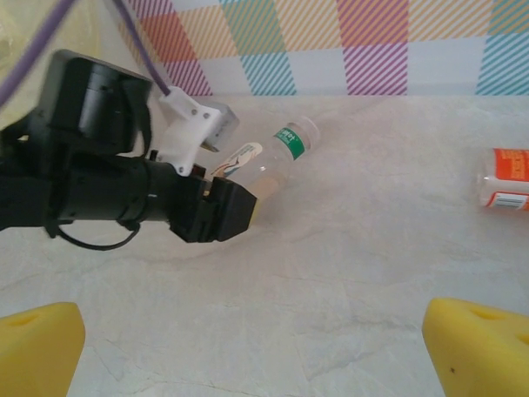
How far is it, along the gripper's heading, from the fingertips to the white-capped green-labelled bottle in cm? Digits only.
30.2
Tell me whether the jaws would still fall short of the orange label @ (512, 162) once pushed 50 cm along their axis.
Nope
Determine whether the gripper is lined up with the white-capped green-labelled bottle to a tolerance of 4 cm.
Nope
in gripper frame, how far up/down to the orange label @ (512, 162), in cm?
4.2 down
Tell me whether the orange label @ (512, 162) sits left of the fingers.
Nope
